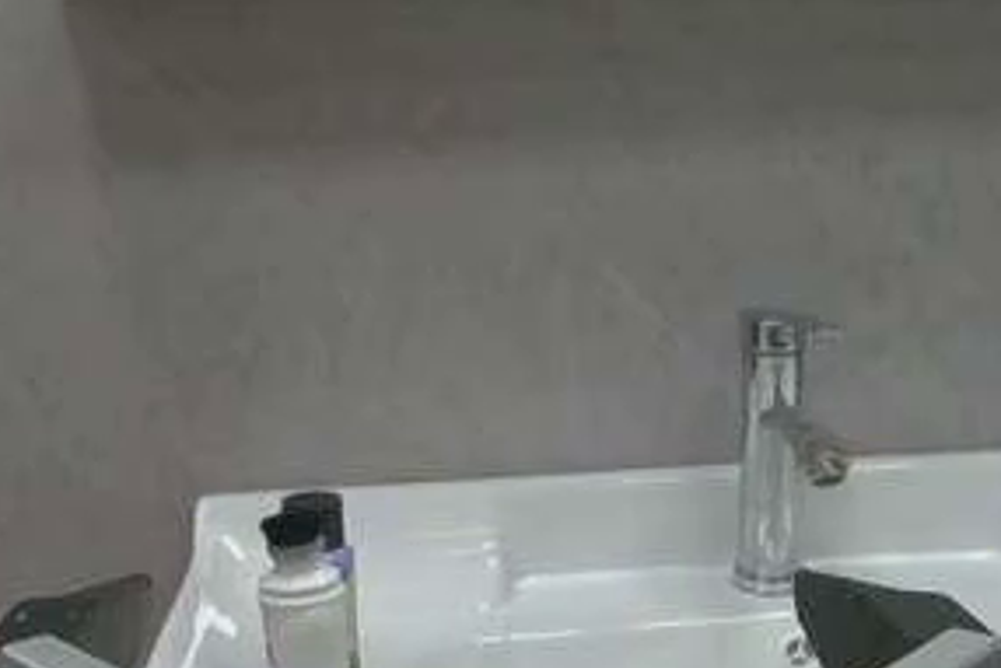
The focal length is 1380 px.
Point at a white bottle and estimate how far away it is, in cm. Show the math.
Position in the image: (302, 596)
Edge pixels: (262, 623), (349, 611)
Size in pixels = √((349 - 262)² + (623 - 611)²) = 88 px
True size ≈ 4.0 cm
Distance from the camera = focal length × true size / size in pixels = 1380 × 4.0 / 88 = 62.7 cm
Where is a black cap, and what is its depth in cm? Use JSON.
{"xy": [334, 536], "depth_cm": 64.3}
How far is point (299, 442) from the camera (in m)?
1.00
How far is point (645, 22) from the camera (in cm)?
98.1
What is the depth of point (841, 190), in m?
1.00
